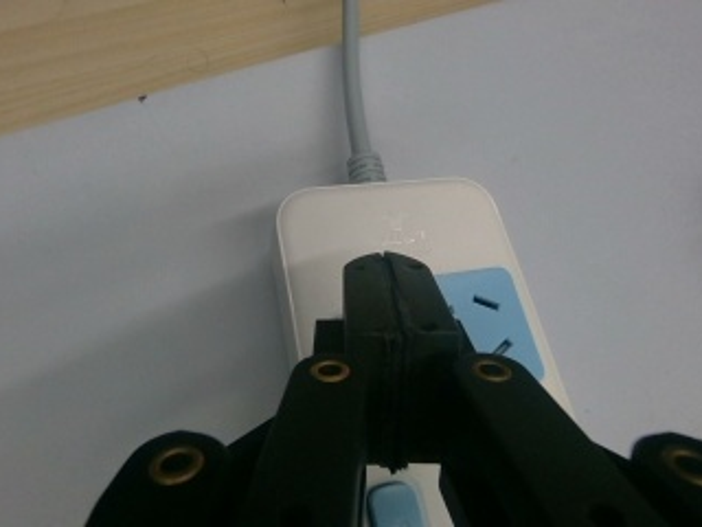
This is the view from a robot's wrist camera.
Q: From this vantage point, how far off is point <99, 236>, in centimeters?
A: Depth: 15.3 centimeters.
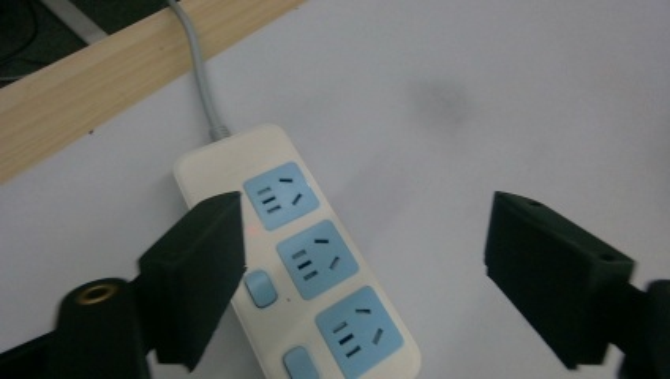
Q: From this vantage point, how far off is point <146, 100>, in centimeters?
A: Depth: 24.6 centimeters.
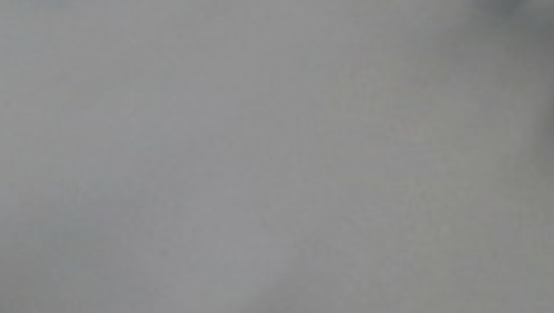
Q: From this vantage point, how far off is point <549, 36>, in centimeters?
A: Depth: 37.7 centimeters.
